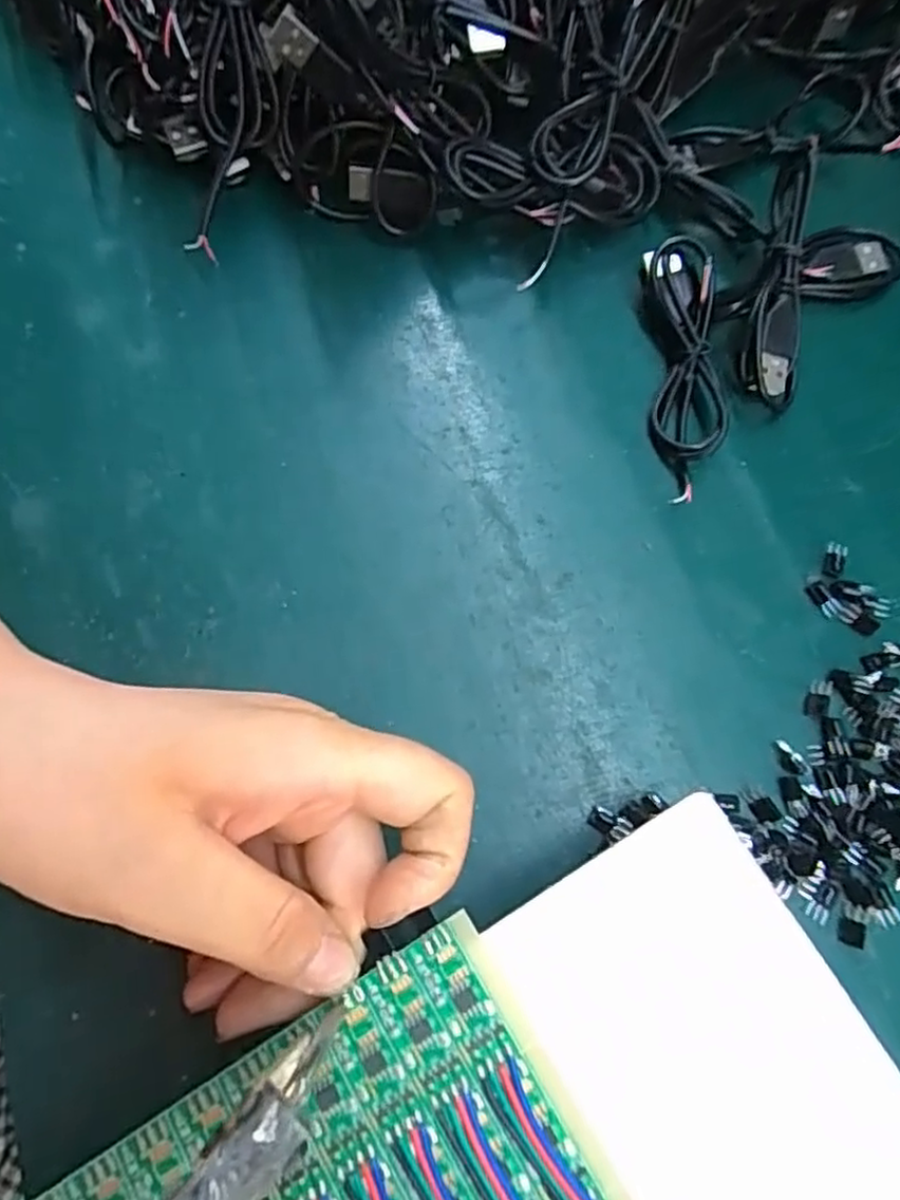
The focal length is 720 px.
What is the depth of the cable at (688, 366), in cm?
25.2
